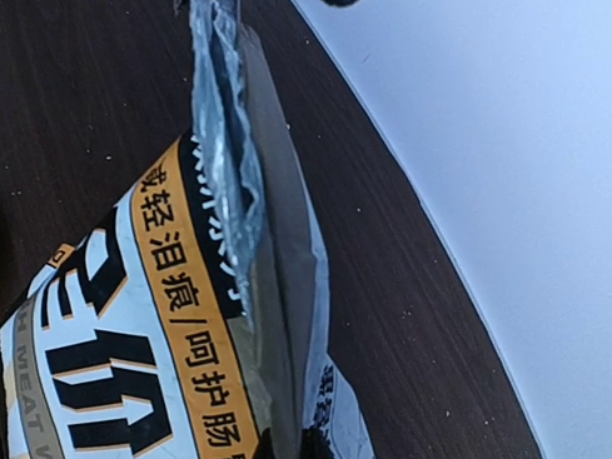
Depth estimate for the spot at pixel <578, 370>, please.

about 20.3 in

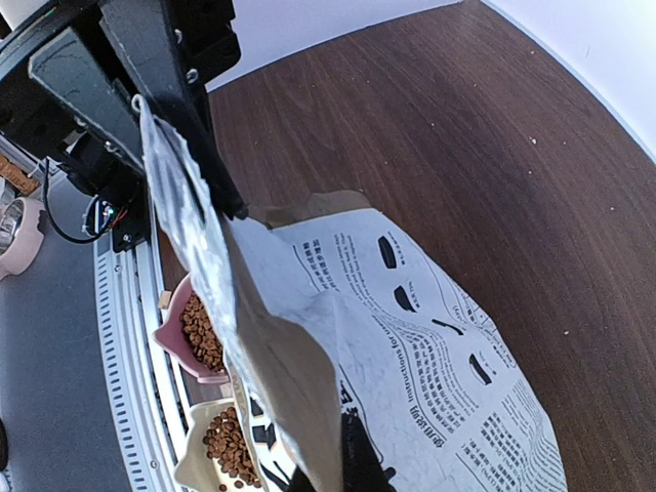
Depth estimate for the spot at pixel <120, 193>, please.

about 17.6 in

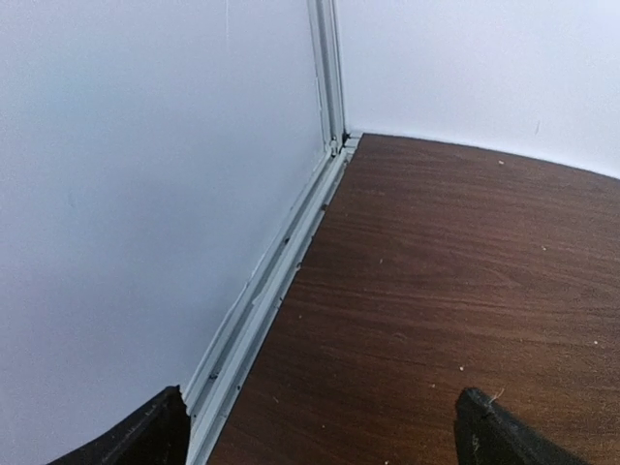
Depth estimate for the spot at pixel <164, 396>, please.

about 3.2 in

